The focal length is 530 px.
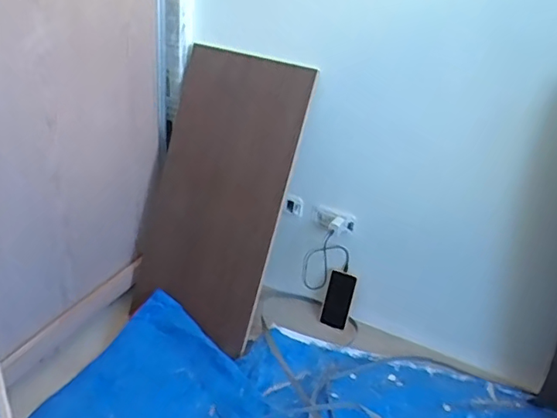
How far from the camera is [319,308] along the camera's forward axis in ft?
4.844

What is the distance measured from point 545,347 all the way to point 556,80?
0.856 meters

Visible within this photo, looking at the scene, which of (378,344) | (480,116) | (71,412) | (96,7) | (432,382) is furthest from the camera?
(378,344)

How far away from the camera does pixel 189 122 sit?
4.391 ft

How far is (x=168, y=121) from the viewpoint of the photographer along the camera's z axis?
1383 millimetres

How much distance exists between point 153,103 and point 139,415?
2.372 ft

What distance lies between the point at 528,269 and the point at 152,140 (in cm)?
98.1

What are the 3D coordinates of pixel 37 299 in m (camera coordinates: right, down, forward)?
(-0.530, 0.200, 1.176)

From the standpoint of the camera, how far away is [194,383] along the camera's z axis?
4.037 ft

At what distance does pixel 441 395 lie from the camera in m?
1.252

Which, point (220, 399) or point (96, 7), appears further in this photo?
point (220, 399)

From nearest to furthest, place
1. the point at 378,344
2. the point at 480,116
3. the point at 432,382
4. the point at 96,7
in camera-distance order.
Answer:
the point at 480,116 → the point at 96,7 → the point at 432,382 → the point at 378,344

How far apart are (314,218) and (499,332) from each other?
563 mm

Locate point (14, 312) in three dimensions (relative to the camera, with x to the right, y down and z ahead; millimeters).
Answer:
(-555, 217, 1122)

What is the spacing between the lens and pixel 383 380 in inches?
50.82

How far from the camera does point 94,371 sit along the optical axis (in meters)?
1.279

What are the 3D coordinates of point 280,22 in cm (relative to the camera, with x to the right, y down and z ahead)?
(0.4, -40.7, 116.5)

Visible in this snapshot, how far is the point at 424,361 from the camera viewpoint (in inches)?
52.75

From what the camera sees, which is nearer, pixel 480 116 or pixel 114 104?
pixel 480 116

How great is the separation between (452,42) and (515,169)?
0.419m

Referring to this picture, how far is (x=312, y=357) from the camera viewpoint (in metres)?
1.334

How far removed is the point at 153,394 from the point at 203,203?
0.484 m

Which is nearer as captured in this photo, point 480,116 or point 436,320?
point 480,116
